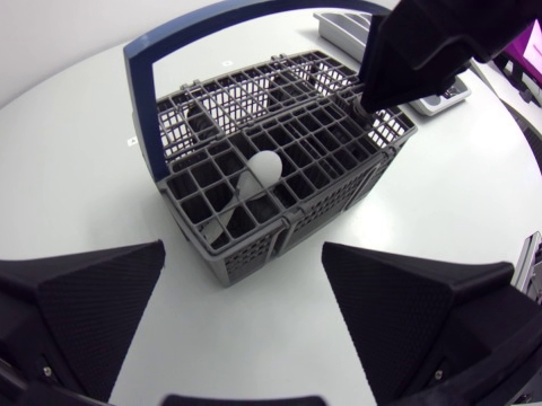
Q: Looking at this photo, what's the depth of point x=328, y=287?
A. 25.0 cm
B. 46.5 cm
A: A
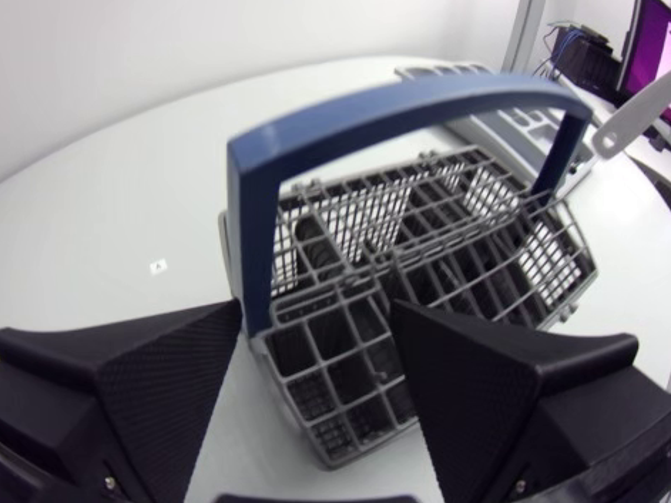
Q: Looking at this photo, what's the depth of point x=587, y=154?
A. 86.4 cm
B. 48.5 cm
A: B
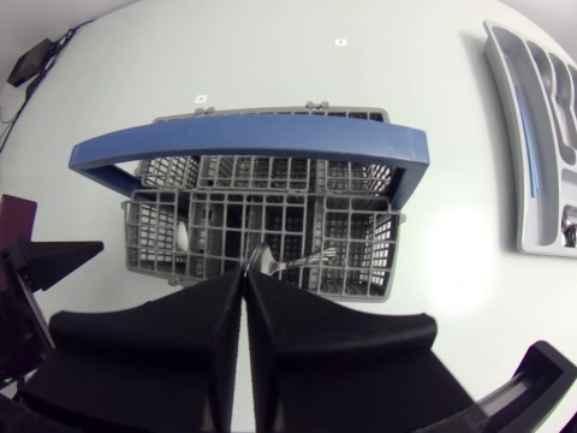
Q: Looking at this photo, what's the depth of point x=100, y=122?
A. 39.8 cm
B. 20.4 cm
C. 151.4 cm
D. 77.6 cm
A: A
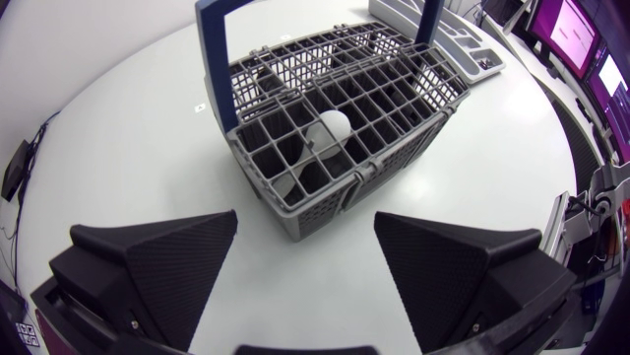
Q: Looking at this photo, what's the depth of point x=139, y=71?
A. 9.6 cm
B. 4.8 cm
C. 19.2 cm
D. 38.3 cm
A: D
